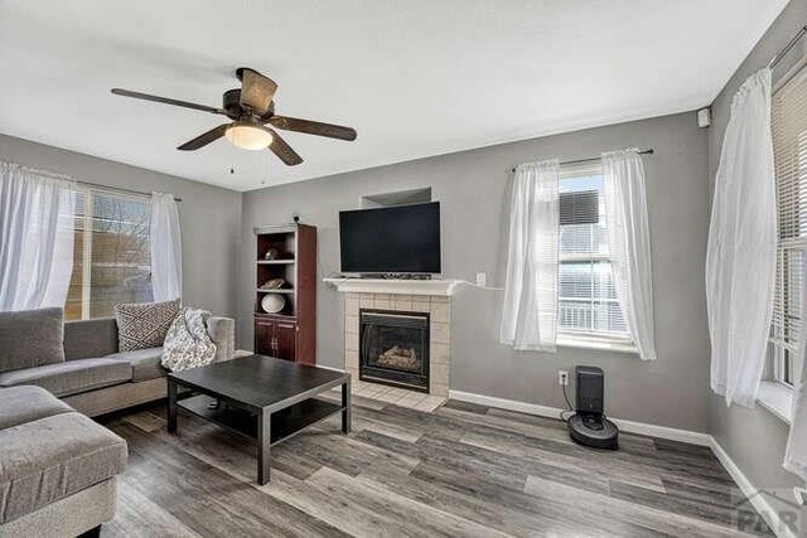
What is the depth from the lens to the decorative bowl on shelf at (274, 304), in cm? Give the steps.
Edges: (260, 303), (285, 303)
Actual size across the line of sight: about 31.0 cm
Apparent size = 285 - 260 = 25 px
Focal length: about 340 px
Distance from the camera = focal length * actual size / apparent size = 340 * 31.0 / 25 = 421.6 cm
